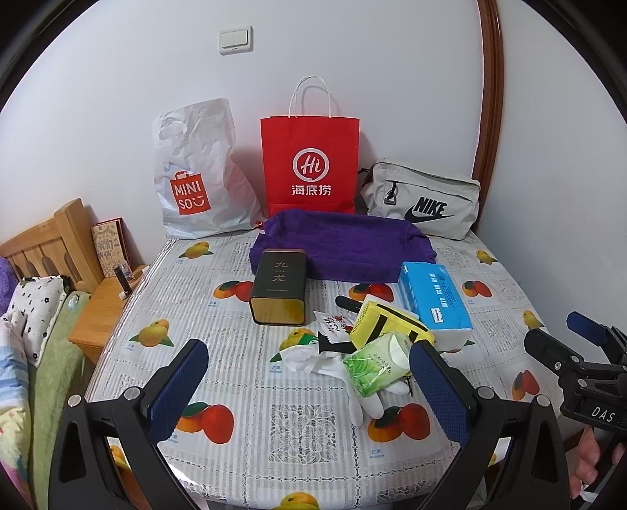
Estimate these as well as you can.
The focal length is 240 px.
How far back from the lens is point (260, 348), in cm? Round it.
Approximately 33cm.
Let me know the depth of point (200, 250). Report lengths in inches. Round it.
I'd say 20in.
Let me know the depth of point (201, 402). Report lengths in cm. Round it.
Roughly 26cm from the viewpoint.
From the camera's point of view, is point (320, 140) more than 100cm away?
No
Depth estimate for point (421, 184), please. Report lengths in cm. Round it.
Estimated at 55cm.
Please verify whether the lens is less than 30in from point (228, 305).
Yes
